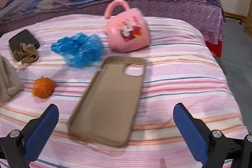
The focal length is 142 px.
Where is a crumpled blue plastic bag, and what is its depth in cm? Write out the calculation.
Position in the image: (79, 49)
Edge pixels: (61, 55), (103, 44)
Span in pixels = sqrt((103 - 61)^2 + (55 - 44)^2) = 43 px
Physical span ≈ 7.5 cm
Depth = focal length * physical span / span in pixels = 142 * 7.5 / 43 = 24.8 cm
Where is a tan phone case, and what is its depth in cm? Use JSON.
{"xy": [110, 101], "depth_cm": 18.3}
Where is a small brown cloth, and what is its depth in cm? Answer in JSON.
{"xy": [25, 54], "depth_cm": 27.0}
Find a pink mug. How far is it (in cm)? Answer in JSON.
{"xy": [127, 32], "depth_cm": 23.5}
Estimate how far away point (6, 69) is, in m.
0.193
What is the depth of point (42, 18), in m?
0.881
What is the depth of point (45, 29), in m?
0.387
